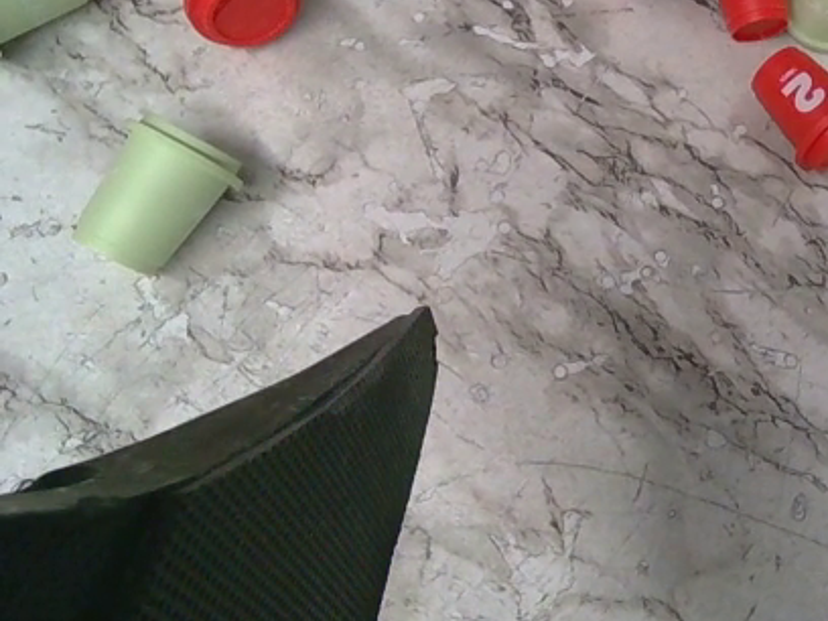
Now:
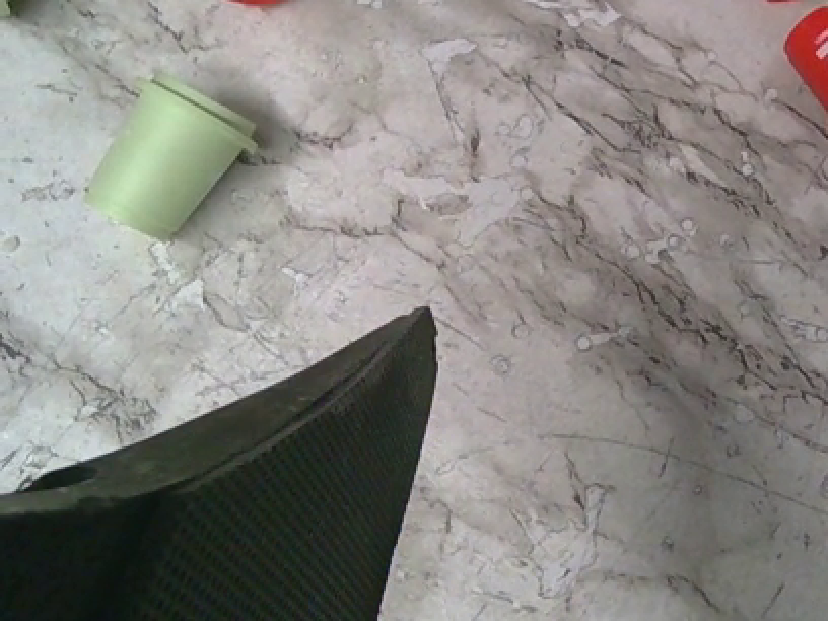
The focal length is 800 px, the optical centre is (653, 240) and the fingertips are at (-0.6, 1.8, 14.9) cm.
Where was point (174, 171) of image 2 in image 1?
[161, 208]
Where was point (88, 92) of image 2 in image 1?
[76, 132]
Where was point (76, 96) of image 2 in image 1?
[64, 135]
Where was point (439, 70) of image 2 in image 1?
[419, 108]
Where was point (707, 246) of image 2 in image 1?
[679, 276]
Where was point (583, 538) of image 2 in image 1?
[560, 562]
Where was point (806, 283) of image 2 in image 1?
[775, 311]
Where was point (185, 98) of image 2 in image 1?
[173, 137]
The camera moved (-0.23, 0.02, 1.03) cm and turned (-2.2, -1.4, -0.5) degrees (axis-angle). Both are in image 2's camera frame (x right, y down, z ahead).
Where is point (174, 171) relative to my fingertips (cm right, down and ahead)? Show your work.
Match in image 1: (161, 208)
Lens distortion: small
Corrected for the turn = (161, 208) rotated by (2.2, 1.4, 0.5) degrees = (187, 174)
Disparity in x = 187 − 174 = 13 px
Pixels from centre = 187 − 653 = -466 px
Depth = (focal length × move right − pixels from centre × move ahead) / disparity = (800 × (-0.23) − (-466) × 1.03) / 13 = (-184 − (-479.98)) / 13 = 295.98 / 13 = 22.8 cm
Right of the camera ≈ -13.8 cm
Down from the camera ≈ -2.0 cm
Offset = (right, down, depth) − fingertips = (-13.8, -2.0, 22.8) − (-0.6, 1.8, 14.9) = (-13.2, -3.8, 7.9) cm
Between the fingers? no
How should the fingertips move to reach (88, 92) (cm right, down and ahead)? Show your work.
Match in image 1: (76, 132)
Lens distortion: small
Corrected for the turn = (76, 132) rotated by (2.2, 1.4, 0.5) degrees = (103, 98)
Disparity in x = 103 − 88 = 15 px
Pixels from centre = 103 − 653 = -550 px
Depth = (focal length × move right − pixels from centre × move ahead) / disparity = (800 × (-0.23) − (-550) × 1.03) / 15 = (-184 − (-566.5)) / 15 = 382.5 / 15 = 25.5 cm
Right of the camera ≈ -18.3 cm
Down from the camera ≈ -4.8 cm
Offset = (right, down, depth) − fingertips = (-18.3, -4.8, 25.5) − (-0.6, 1.8, 14.9) = (-17.7, -6.6, 10.6) cm
Between the fingers? no
